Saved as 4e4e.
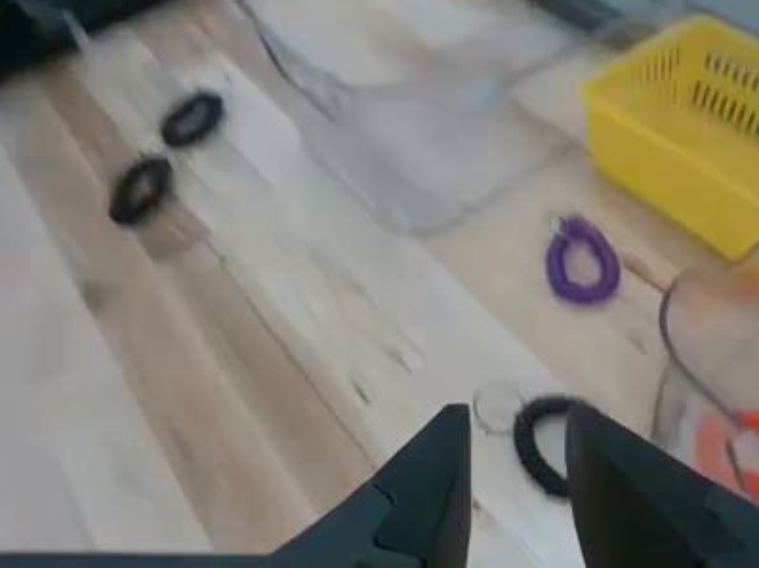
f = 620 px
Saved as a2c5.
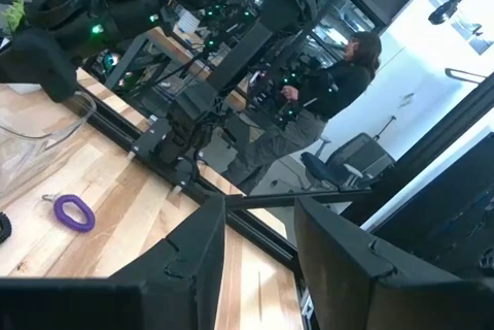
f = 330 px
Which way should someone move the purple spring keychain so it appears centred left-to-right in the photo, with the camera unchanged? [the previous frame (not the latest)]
left
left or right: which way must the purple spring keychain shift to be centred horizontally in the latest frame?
right
